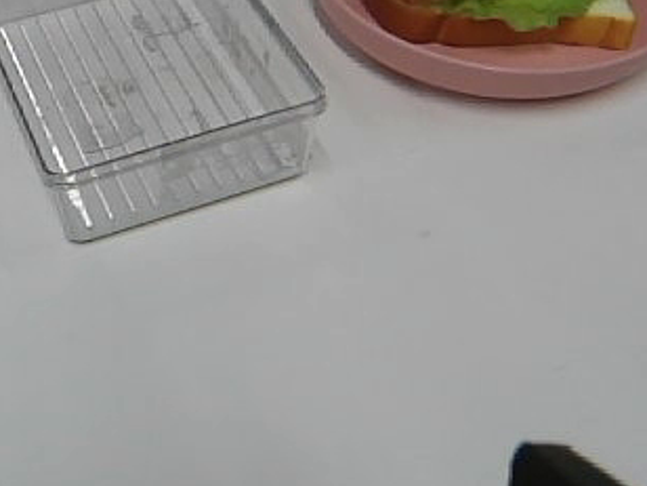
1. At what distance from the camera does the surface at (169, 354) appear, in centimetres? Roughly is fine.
About 43 cm.
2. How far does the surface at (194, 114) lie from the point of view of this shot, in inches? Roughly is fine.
About 21 in.
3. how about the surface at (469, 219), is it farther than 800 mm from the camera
No.
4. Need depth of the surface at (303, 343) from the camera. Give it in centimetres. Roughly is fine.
About 44 cm.
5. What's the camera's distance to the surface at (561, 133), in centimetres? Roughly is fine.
About 53 cm.
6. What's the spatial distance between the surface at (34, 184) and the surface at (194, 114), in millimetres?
About 91 mm.
